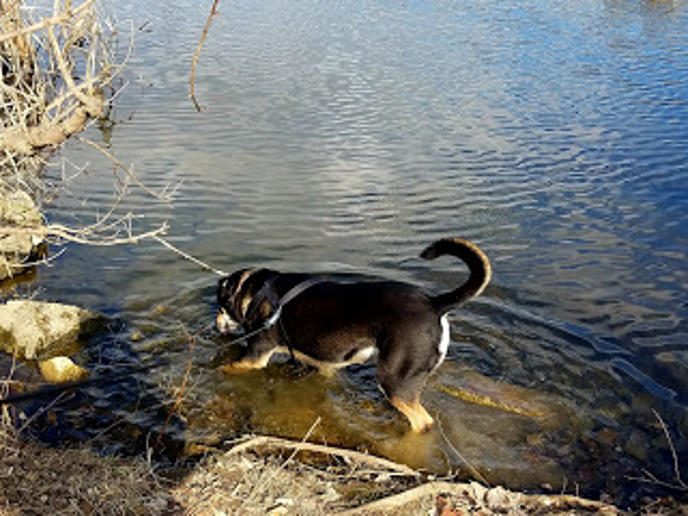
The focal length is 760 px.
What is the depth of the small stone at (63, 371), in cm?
522.3
